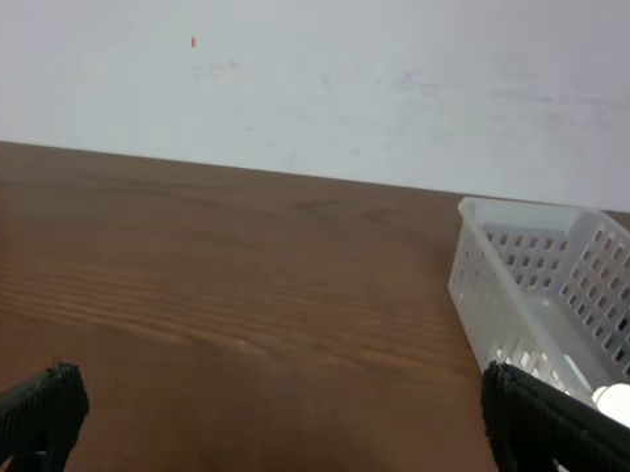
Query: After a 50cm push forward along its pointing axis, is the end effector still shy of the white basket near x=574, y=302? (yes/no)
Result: No.
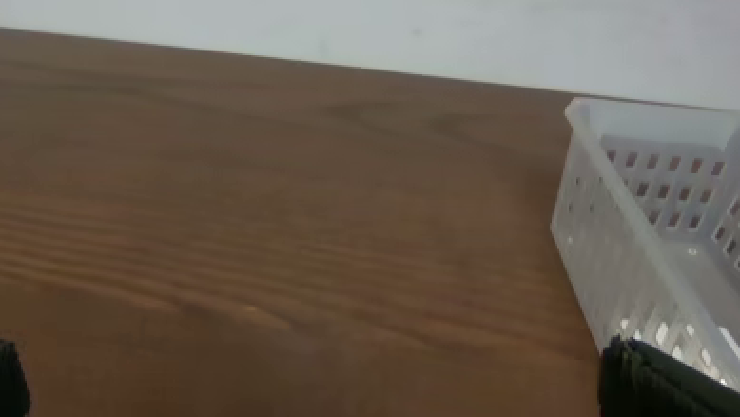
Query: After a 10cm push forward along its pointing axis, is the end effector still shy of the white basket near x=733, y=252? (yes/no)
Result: Yes.
